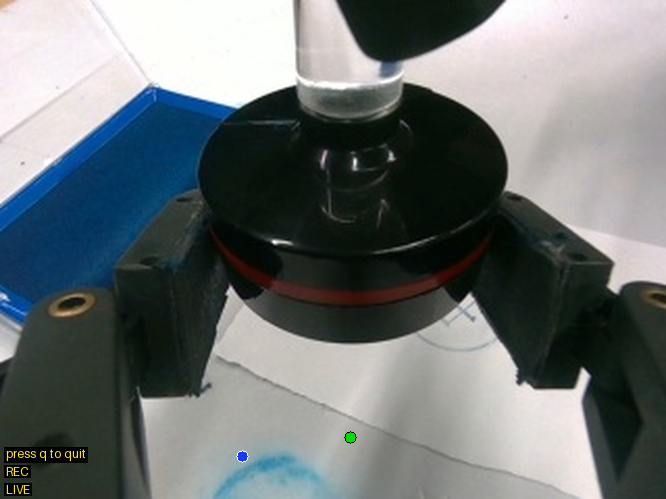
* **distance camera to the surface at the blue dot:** 13.8 cm
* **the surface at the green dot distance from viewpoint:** 13.9 cm
